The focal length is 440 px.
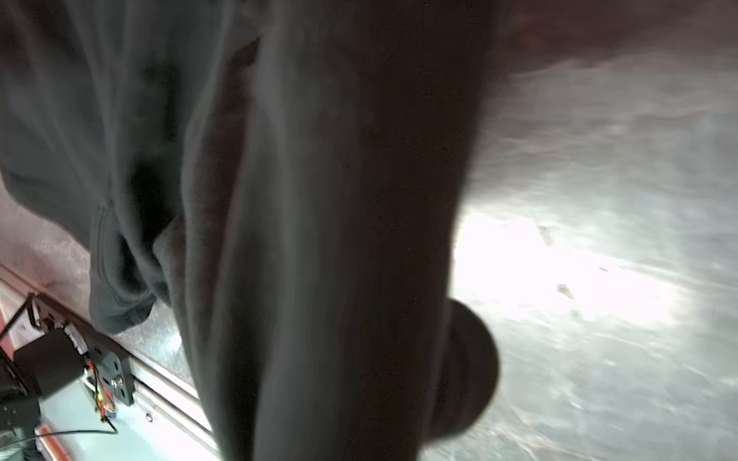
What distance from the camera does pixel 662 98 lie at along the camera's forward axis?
0.156 meters

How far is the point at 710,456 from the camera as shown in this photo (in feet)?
0.620

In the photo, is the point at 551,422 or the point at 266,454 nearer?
the point at 266,454

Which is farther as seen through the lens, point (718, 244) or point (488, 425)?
point (488, 425)

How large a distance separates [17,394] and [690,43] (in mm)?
525

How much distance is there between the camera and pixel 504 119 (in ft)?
0.587

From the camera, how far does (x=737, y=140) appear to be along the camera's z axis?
15.2 centimetres

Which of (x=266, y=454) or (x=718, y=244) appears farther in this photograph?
(x=718, y=244)

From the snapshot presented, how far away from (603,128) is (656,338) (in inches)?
2.94

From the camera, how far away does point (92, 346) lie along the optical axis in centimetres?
44.8

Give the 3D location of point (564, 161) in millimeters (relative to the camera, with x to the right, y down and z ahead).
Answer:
(68, -24, 175)

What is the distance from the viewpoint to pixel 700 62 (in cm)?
14.9

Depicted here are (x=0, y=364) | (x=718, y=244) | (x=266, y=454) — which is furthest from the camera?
(x=0, y=364)

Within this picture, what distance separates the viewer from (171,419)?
1.368 ft

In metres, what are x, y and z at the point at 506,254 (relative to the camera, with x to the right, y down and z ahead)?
(0.054, 0.009, 0.197)

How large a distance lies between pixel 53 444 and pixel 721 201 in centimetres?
89.9

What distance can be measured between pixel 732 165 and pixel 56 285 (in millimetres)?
585

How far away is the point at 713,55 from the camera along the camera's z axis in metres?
0.147

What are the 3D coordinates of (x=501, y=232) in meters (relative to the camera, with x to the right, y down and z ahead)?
(0.052, 0.000, 0.195)

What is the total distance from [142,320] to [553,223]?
0.338 meters

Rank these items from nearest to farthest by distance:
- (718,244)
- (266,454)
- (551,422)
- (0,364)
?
(266,454) < (718,244) < (551,422) < (0,364)

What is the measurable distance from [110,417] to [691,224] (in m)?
0.589

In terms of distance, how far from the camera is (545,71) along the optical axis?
16.7 centimetres
